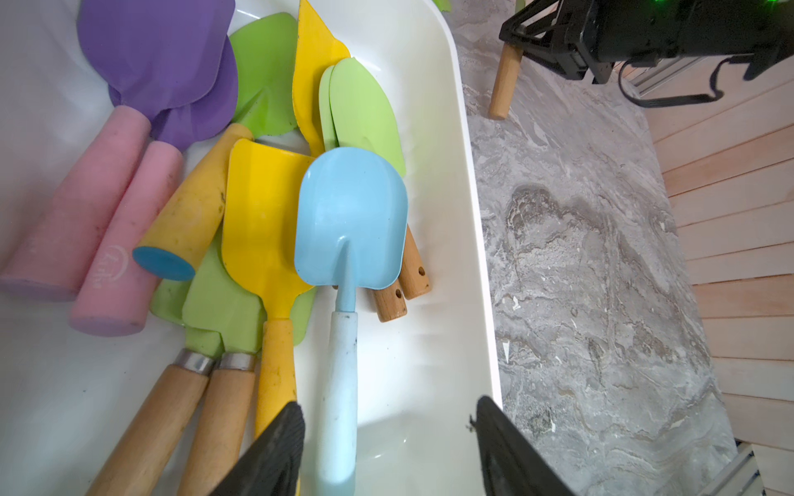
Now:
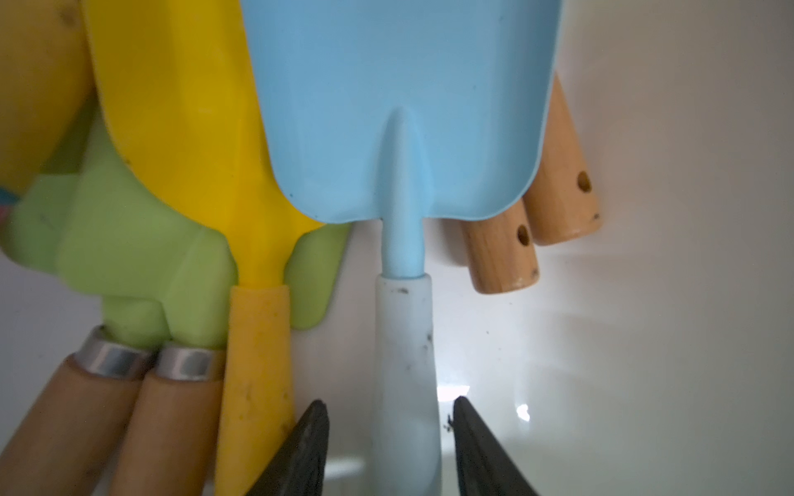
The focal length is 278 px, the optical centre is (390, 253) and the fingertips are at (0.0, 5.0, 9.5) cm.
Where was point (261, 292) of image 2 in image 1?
[282, 322]
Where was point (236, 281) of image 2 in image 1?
[266, 319]
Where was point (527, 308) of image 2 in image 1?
[405, 334]
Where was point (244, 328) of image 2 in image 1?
[274, 340]
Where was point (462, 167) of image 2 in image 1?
[371, 265]
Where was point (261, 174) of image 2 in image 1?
[281, 266]
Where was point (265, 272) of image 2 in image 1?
[283, 312]
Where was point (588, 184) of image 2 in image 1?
[423, 272]
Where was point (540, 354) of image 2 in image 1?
[413, 357]
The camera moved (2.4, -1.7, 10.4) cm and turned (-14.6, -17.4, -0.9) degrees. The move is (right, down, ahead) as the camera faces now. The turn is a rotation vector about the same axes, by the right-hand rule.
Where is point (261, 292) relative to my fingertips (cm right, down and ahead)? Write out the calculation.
Same point in image 1: (282, 322)
Lens distortion: small
Corrected for the turn = (282, 322) rotated by (14.6, 17.4, 0.9) degrees = (373, 246)
Parallax in x = 373 - 261 = 112 px
Pixels from centre = 373 - 390 = -17 px
Depth = (focal length * move right - pixels from centre * move ahead) / parallax = (278 * 2.4 - (-17) * 10.4) / 112 = (667.2 - (-176.8)) / 112 = 844 / 112 = 7.5 cm
Right of the camera = (x - centre x) * depth / focal length = (261 - 390) * 7.5 / 278 = -3.5 cm
Down from the camera = (y - centre y) * depth / focal length = (292 - 253) * 7.5 / 278 = 1.1 cm
Offset = (right, down, depth) - fingertips = (-3.5, 1.1, 7.5) - (0.0, 5.0, 9.5) = (-3.5, -3.9, -2.0) cm
Between the fingers? no
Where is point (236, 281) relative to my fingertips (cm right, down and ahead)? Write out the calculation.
Same point in image 1: (266, 319)
Lens distortion: small
Corrected for the turn = (266, 319) rotated by (14.6, 17.4, 0.9) degrees = (359, 243)
Parallax in x = 359 - 236 = 123 px
Pixels from centre = 359 - 390 = -31 px
Depth = (focal length * move right - pixels from centre * move ahead) / parallax = (278 * 2.4 - (-31) * 10.4) / 123 = (667.2 - (-322.4)) / 123 = 989.6 / 123 = 8.0 cm
Right of the camera = (x - centre x) * depth / focal length = (236 - 390) * 8.0 / 278 = -4.4 cm
Down from the camera = (y - centre y) * depth / focal length = (281 - 253) * 8.0 / 278 = 0.8 cm
Offset = (right, down, depth) - fingertips = (-4.4, 0.8, 8.0) - (0.0, 5.0, 9.5) = (-4.4, -4.2, -1.5) cm
Between the fingers? no
